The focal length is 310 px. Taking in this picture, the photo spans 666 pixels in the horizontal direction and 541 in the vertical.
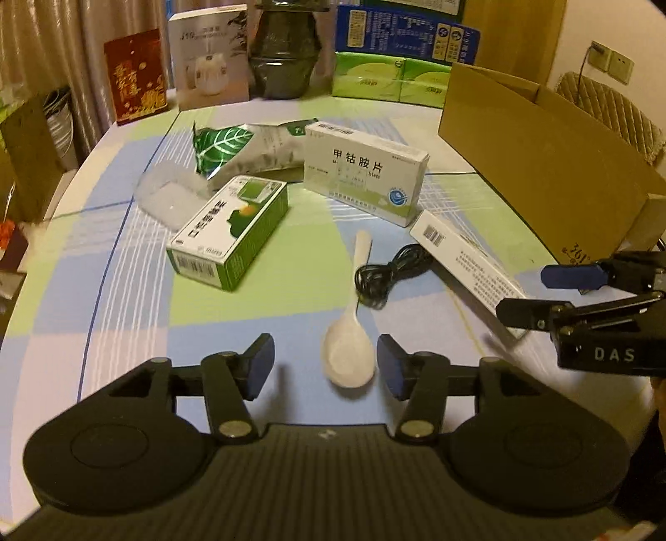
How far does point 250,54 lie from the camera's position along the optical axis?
433 millimetres

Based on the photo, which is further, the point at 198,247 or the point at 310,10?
the point at 310,10

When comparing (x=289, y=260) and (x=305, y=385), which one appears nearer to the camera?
(x=305, y=385)

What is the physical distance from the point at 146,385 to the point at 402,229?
0.25m

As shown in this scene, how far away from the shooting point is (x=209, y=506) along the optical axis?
0.123ft

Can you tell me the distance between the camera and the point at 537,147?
0.26m

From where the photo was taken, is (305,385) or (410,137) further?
(410,137)

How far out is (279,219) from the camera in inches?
11.02

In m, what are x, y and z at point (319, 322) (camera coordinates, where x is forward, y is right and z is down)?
(0.213, -0.006, 0.039)

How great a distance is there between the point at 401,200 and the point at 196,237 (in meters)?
0.18

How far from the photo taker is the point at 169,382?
3.10 inches

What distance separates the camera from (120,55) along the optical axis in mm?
336

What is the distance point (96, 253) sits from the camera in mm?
242

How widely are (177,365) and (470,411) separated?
193 mm

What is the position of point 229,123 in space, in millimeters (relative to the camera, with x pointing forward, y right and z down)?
(429, -151, -218)

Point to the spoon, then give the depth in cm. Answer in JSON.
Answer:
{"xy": [349, 349], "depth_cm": 18.9}

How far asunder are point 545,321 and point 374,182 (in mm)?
192

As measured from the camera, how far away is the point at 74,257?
0.24 meters

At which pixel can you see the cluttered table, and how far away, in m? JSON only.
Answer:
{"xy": [124, 291], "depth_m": 0.217}
